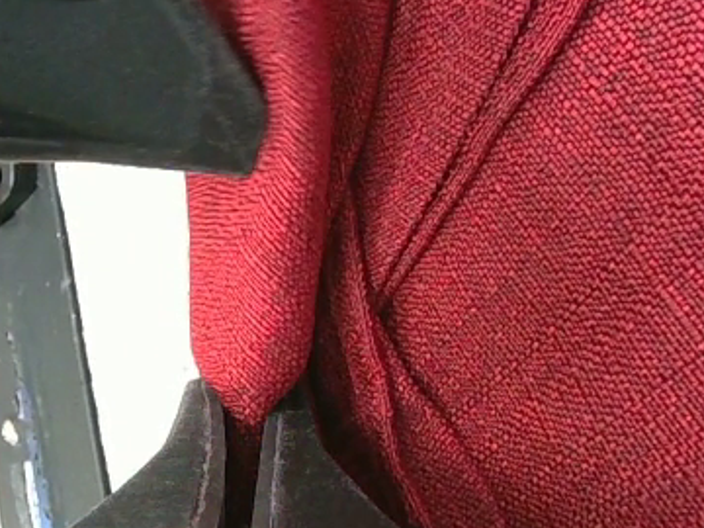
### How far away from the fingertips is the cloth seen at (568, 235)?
~0.069 meters

